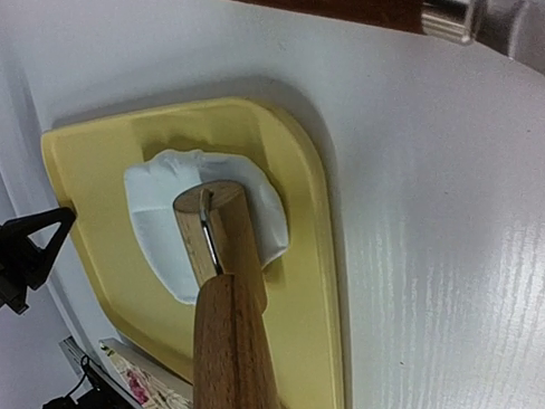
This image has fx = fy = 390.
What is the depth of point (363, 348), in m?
0.169
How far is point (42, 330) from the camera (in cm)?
75.3
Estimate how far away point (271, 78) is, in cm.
13.6
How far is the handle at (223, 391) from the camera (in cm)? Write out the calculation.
True span ≈ 2.2 cm
Endpoints: (194, 393), (276, 390)
Span in the image = √((276 − 194)² + (393 − 390)²) = 82 px
Distance = focal length × true span / span in the image = 390 × 2.2 / 82 = 10.5 cm
